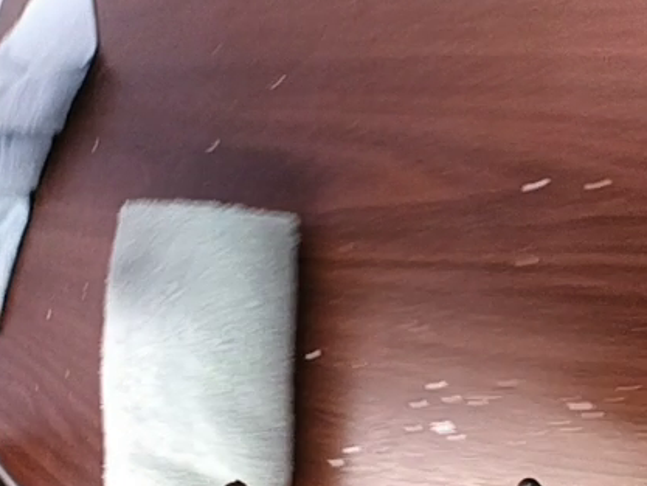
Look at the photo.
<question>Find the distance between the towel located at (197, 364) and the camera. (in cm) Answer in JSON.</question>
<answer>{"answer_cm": 19.1}</answer>
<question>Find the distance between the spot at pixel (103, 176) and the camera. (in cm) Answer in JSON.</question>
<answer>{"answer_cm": 32.0}</answer>
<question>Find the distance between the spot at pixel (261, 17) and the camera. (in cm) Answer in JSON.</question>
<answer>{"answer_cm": 25.3}</answer>
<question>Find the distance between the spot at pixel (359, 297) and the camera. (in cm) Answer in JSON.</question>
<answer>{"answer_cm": 20.3}</answer>
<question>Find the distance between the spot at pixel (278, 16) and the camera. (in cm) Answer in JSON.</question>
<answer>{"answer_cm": 24.6}</answer>
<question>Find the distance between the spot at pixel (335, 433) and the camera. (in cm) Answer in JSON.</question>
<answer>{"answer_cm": 20.3}</answer>
